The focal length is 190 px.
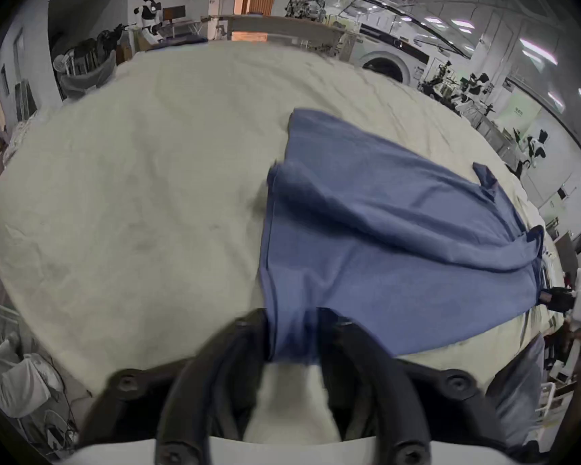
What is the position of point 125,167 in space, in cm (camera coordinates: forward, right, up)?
(14.4, -17.1, 6.5)

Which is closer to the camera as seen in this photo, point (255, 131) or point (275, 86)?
point (255, 131)

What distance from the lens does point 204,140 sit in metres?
0.184

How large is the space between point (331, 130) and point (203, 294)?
23.8 centimetres

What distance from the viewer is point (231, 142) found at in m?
0.190

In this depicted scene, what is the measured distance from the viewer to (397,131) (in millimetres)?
300

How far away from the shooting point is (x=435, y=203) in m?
0.211

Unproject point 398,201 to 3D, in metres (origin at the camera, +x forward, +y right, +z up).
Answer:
(0.197, 0.124, 0.035)

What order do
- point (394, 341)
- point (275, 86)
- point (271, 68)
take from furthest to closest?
point (271, 68), point (275, 86), point (394, 341)

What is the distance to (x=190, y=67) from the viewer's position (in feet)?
0.985

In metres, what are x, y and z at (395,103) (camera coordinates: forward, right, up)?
(0.403, 0.295, 0.356)

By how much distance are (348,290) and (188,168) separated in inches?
7.20

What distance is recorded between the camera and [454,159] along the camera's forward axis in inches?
12.77

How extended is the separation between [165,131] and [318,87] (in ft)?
1.039

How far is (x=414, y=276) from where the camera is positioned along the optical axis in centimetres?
16.4

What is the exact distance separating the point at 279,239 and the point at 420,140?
373 millimetres

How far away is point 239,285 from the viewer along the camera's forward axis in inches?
5.38

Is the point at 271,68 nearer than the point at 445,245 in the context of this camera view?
No

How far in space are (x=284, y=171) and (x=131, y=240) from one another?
14.7cm

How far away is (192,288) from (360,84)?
61.4 centimetres

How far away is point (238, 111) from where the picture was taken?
0.222 meters

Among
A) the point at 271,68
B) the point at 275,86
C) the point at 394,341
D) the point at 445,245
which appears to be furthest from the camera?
the point at 271,68
